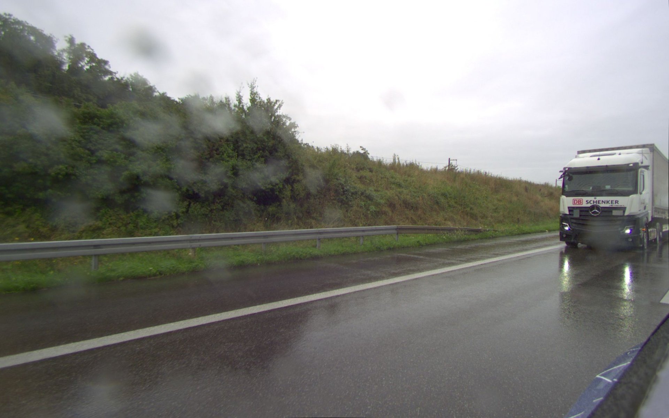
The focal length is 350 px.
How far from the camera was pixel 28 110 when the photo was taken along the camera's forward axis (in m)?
10.1

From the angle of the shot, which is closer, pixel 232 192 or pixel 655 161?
pixel 232 192

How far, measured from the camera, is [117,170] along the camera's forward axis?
418 inches

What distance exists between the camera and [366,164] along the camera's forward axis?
2337cm

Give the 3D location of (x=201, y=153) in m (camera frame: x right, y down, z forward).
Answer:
(-4.72, -1.82, 12.72)

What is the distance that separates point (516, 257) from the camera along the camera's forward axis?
10281mm

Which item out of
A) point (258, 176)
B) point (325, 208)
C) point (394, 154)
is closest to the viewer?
point (258, 176)

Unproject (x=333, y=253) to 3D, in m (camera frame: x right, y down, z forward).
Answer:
(0.13, 1.46, 10.80)

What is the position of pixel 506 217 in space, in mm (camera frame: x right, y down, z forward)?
(14186, 927, 27740)

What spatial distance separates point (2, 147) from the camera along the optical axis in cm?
865

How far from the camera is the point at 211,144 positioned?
12713 mm

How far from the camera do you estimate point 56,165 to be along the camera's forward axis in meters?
9.05

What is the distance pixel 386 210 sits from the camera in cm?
1920

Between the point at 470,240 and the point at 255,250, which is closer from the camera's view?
the point at 255,250

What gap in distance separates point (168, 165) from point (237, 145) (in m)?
3.30

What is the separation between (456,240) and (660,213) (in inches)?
325

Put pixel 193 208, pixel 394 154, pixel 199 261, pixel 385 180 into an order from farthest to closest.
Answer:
pixel 394 154
pixel 385 180
pixel 193 208
pixel 199 261

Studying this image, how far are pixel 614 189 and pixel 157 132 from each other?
16368 millimetres

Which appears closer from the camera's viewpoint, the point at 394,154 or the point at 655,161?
the point at 655,161

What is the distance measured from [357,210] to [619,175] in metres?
11.0

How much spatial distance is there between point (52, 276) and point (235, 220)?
6.83 metres

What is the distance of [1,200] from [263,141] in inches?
323

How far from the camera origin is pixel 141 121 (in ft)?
38.2
